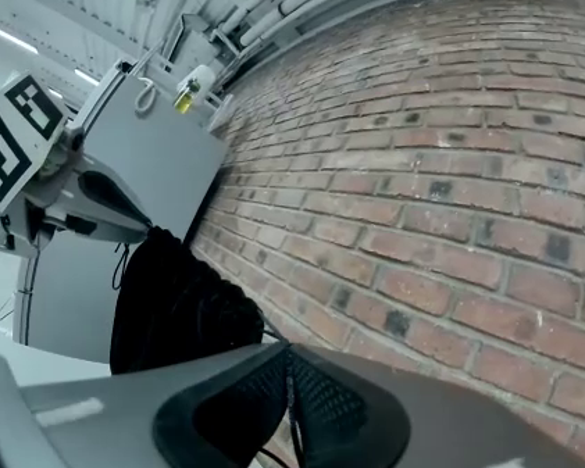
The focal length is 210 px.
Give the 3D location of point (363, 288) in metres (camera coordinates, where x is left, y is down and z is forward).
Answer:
(-0.122, 0.093, 0.342)

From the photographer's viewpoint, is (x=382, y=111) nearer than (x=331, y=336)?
No

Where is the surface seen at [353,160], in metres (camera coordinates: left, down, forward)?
(-0.141, -0.171, 0.464)

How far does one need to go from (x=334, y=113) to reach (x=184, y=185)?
59.2 cm

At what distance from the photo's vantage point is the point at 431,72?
39.9cm

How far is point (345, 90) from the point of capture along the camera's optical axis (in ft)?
1.94

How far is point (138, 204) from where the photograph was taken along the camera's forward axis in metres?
0.20

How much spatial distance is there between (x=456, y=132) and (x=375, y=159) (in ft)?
0.56

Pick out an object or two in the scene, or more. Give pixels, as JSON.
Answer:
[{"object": "bag", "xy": [175, 307]}]

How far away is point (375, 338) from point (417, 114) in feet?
1.51

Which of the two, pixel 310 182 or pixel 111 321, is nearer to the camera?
pixel 310 182

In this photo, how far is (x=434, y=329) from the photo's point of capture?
0.25 meters

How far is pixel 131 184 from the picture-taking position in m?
0.61

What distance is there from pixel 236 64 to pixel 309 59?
3.372ft

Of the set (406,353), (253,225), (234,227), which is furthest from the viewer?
(234,227)

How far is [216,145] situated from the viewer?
79.3 cm

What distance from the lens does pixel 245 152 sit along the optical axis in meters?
0.88

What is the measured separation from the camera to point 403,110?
42.0cm
